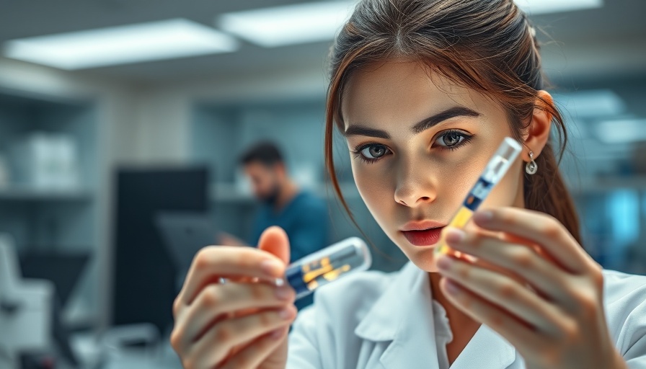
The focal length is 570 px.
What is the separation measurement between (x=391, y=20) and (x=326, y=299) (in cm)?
52

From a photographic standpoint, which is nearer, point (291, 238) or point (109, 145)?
point (291, 238)

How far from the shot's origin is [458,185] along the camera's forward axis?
776 mm

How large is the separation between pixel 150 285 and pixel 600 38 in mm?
4108

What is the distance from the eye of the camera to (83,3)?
342 cm

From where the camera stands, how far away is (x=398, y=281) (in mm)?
1067

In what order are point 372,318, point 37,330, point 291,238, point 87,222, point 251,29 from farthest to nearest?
1. point 87,222
2. point 251,29
3. point 291,238
4. point 37,330
5. point 372,318

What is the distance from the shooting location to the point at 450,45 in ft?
2.63

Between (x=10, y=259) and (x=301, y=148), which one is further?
(x=301, y=148)

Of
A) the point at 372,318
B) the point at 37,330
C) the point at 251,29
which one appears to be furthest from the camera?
the point at 251,29

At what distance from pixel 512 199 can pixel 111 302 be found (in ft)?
16.3

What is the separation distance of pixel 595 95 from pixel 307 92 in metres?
2.24

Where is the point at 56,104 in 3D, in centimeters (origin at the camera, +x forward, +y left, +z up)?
(503, 234, 70)

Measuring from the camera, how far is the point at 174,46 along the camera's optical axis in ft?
14.3

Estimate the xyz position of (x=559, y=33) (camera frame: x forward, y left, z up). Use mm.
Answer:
(3875, -1597, 1022)

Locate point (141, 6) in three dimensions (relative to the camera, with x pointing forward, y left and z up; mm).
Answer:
(3477, 1101, 1083)

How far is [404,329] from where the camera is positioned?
3.14 ft

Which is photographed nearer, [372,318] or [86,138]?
[372,318]

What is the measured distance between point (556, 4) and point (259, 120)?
2.80 metres

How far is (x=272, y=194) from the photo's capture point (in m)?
3.64

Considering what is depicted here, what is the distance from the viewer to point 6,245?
2496 mm

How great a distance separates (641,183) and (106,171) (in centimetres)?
431

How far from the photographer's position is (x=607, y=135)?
4098mm
